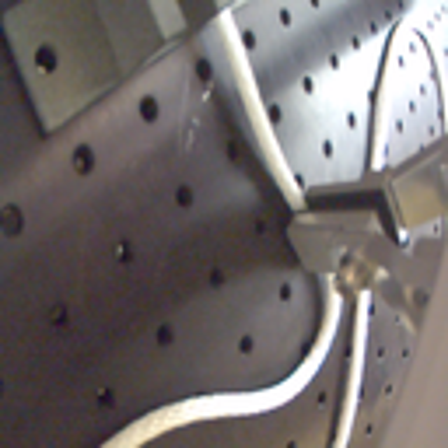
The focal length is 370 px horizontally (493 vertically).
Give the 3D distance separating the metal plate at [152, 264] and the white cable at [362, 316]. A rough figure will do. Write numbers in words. eleven centimetres
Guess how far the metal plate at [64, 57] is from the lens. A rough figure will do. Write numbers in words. nine centimetres
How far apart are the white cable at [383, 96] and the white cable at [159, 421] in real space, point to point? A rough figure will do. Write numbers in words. seventeen centimetres
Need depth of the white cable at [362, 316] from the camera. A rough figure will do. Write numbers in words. seventeen centimetres
